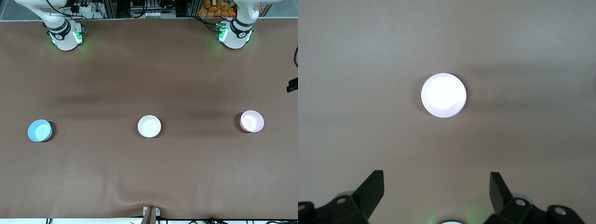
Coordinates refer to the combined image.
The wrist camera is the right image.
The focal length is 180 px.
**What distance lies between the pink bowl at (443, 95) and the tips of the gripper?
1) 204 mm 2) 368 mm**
2

